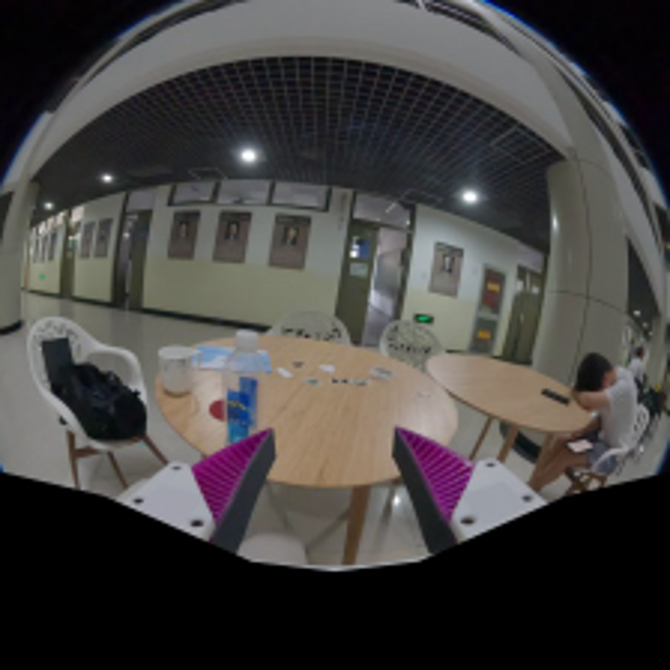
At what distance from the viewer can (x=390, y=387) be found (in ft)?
2.579

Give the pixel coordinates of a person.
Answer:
(596, 411)

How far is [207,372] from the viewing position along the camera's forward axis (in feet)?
2.225

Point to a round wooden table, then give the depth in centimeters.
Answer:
(336, 420), 55.6 centimeters

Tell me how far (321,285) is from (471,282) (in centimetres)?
272.7

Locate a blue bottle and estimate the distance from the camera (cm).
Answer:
(246, 396), 34.9 cm

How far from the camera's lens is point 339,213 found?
3.796m

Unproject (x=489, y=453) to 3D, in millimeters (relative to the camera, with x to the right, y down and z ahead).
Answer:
(1147, 890, 1553)

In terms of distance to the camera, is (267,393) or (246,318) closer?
(267,393)

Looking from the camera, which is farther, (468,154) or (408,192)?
(408,192)

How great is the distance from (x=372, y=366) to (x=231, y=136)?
2.799 m

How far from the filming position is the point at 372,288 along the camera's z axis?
4.141 metres

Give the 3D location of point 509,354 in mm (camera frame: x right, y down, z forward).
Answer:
(3745, 440, 4700)

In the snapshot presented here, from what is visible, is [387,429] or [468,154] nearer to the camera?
[387,429]

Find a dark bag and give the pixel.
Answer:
[100,405]

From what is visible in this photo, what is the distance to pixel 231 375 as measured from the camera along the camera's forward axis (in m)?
0.344

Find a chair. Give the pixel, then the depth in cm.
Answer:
(133, 366), 97.1 cm

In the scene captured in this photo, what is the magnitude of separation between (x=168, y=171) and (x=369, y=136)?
9.946 ft

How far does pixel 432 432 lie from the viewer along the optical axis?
0.546 metres

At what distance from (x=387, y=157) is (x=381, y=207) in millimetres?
1468

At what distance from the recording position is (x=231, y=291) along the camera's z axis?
390.8cm

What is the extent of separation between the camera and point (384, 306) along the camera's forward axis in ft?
14.015

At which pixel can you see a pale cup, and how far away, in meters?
[177, 375], 0.501 meters
